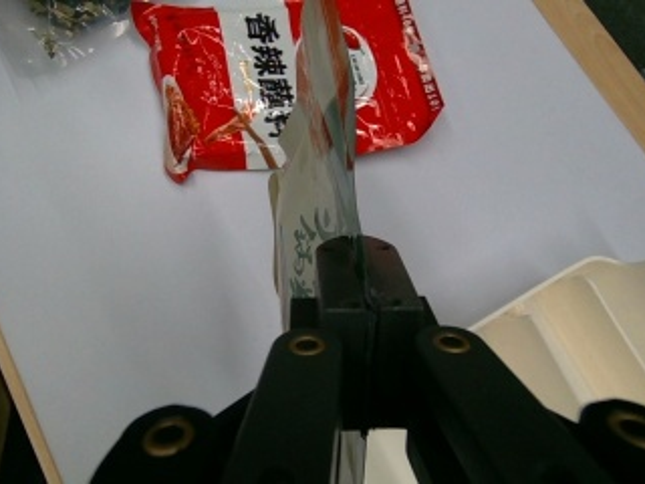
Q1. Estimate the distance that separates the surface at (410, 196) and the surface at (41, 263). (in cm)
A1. 26.8

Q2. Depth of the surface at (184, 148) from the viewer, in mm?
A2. 309

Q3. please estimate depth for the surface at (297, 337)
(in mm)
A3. 72

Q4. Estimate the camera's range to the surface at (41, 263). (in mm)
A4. 292

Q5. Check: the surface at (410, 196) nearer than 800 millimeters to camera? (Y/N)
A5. Y

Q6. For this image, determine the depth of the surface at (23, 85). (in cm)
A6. 32.1

